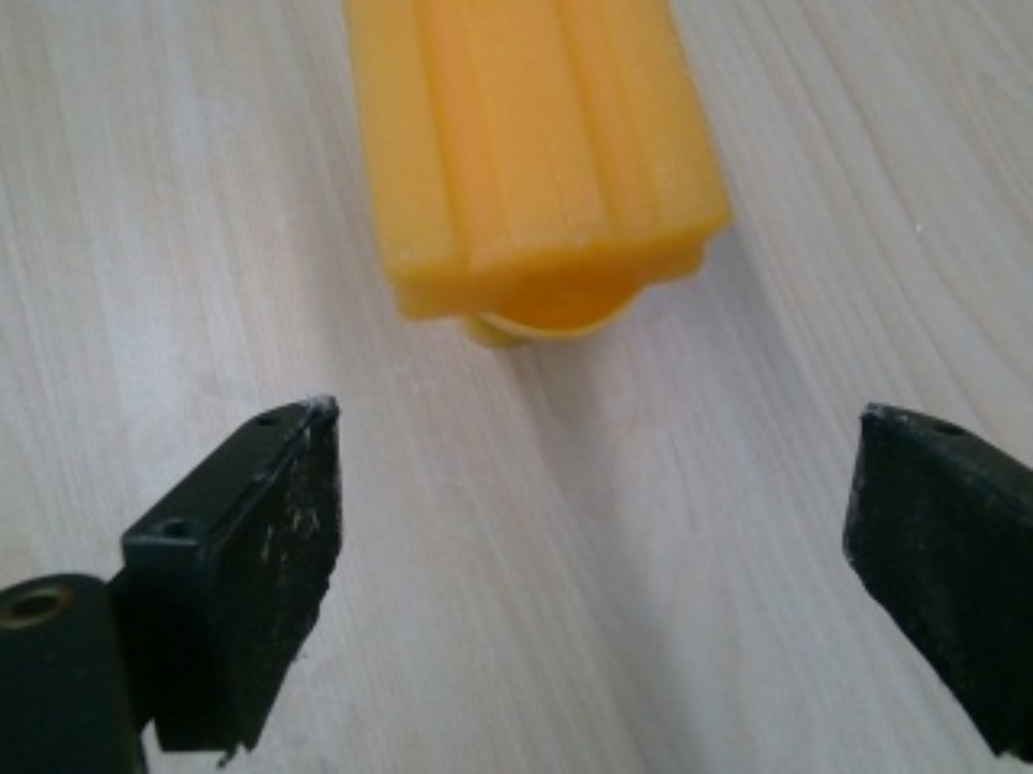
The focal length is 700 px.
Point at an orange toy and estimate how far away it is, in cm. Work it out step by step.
Position in the image: (537, 153)
Edge pixels: (370, 181), (709, 136)
Apparent size = sqrt((709 - 370)^2 + (181 - 136)^2) = 342 px
True size: about 6.9 cm
Depth = focal length * true size / apparent size = 700 * 6.9 / 342 = 14.1 cm
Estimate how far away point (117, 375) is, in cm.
21.5
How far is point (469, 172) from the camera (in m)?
0.14
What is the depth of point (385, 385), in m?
0.22
